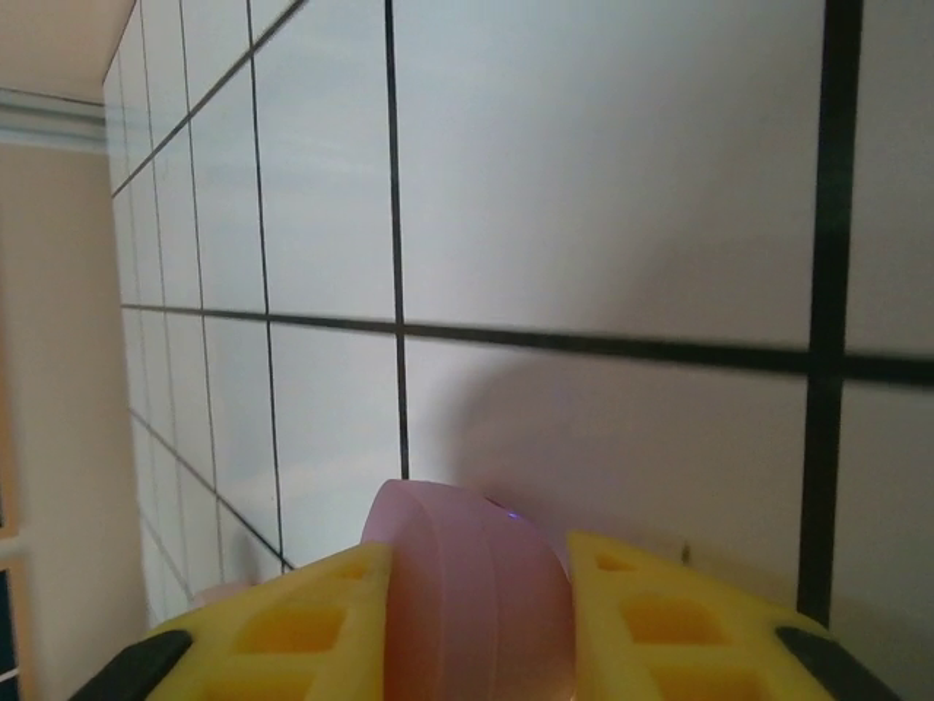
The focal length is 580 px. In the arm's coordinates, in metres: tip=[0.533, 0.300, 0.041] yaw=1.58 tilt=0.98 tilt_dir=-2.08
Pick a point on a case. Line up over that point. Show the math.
Case: pixel (464, 562)
Spot straight below the gripper: (479, 569)
Gap right in the image ≈ 0.005 m (as if seen from straight overhead; perspective puts the point's pixel left of the landing spot)
Gap up in the image ≈ 0.005 m
Image right, in the arm's axes = (cos(yaw), sin(yaw)) = (cos(1.58), sin(1.58)) = (-0.009, 1.000)
Image up, in the arm's axes = (-sin(yaw), cos(yaw)) = (-1.000, -0.009)
Move = gap right × image right + gap up × image up = 0.005 × (-0.009, 1.000) + 0.005 × (-1.000, -0.009) = (-0.005, 0.005) m
Goal = tip + move = (0.533, 0.300) + (-0.005, 0.005) = (0.528, 0.305) m
Distance to move = √((-0.005)² + 0.005²) = 0.007 m
Lined up to begin with (within 0.02 m)? 0.007 < 0.02, so yes
